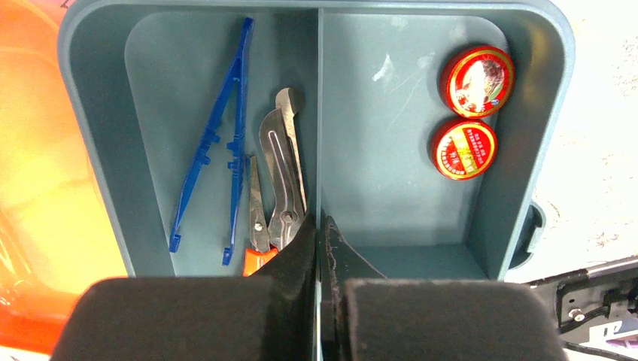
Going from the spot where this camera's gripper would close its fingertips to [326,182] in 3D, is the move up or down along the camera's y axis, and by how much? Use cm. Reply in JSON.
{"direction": "up", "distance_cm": 1.9}

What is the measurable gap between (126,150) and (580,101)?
311 millimetres

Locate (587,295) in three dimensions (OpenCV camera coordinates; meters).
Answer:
(0.285, 0.119, 0.345)

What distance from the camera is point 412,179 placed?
0.484 ft

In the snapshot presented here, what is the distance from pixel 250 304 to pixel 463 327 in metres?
0.02

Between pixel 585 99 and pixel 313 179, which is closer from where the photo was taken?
pixel 313 179

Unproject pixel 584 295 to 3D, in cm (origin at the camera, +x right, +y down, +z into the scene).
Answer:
(28.2, 12.0, 34.5)

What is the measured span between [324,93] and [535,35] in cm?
7.5

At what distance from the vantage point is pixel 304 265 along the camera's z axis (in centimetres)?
8.9

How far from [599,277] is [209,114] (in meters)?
0.42

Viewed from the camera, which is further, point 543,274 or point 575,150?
point 543,274

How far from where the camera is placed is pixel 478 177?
0.15 meters

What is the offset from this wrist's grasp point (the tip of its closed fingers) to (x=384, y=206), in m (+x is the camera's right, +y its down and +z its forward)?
(0.030, -0.008, 0.005)

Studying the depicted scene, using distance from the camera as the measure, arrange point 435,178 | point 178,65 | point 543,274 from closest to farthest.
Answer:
1. point 178,65
2. point 435,178
3. point 543,274

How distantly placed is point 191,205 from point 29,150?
7.61 inches

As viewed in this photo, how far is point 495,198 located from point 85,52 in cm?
15.7

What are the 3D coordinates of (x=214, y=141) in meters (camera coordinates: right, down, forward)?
(-0.044, -0.018, 0.134)

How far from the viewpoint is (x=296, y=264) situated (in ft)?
0.29

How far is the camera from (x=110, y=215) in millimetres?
115

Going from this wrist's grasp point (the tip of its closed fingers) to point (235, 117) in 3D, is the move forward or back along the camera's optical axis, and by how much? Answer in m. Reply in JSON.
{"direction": "back", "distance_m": 0.018}

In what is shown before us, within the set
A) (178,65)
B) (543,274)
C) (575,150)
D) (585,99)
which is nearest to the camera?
(178,65)

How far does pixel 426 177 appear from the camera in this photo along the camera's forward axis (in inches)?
5.79

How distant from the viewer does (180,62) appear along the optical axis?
0.12 metres

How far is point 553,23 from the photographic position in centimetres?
9.4

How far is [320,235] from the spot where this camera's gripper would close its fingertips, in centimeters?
3.1

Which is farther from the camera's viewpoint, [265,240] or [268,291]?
[265,240]

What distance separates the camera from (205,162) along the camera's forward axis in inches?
5.39
